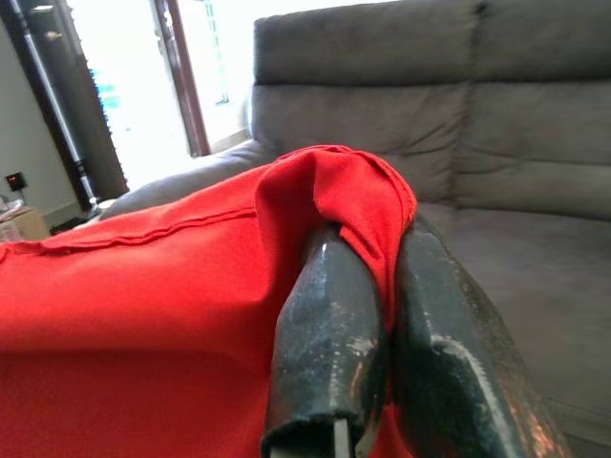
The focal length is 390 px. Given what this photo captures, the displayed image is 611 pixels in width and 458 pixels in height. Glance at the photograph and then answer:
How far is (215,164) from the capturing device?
1037mm

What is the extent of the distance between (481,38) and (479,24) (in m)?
0.03

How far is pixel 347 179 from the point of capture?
0.08 m

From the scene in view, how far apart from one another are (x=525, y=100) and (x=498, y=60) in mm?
110

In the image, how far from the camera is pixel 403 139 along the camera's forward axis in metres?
0.99

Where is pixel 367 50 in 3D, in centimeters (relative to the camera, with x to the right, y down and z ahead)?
(15.9, -44.6, 98.0)

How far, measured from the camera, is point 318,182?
0.08 metres

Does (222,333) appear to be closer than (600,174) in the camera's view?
Yes

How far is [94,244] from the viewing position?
11.1 centimetres

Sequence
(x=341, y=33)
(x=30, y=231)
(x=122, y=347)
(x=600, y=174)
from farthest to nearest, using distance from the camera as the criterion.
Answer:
(x=30, y=231) → (x=341, y=33) → (x=600, y=174) → (x=122, y=347)

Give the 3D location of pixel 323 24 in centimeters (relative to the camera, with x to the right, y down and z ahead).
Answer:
(4.9, -53.1, 101.7)

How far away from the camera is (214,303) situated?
83 millimetres

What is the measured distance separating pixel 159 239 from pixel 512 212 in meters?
0.95

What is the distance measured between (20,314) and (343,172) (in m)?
0.09

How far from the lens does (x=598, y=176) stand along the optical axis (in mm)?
830

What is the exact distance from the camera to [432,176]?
0.98 m

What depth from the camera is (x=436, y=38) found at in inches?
35.84

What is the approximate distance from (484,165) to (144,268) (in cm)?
96.5

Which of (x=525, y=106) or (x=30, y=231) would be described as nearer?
(x=525, y=106)

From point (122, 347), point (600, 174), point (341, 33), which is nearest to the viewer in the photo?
point (122, 347)

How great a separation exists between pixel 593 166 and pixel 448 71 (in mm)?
384

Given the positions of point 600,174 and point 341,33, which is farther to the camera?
point 341,33

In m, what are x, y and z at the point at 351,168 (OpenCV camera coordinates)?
(0.009, -0.011, 0.078)
